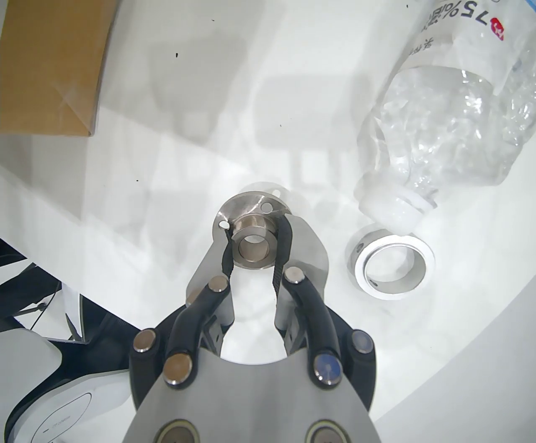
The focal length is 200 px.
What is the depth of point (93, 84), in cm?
14.7
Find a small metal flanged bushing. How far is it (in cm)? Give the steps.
Position in the image: (374, 242)
Endpoints: (352, 258), (432, 274)
Apparent size = √((432 - 352)² + (274 - 258)²) = 82 px
Real size ≈ 5.0 cm
Depth = focal length × real size / apparent size = 200 × 5.0 / 82 = 12.2 cm
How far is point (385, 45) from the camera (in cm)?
10.6
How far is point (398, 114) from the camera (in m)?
0.090
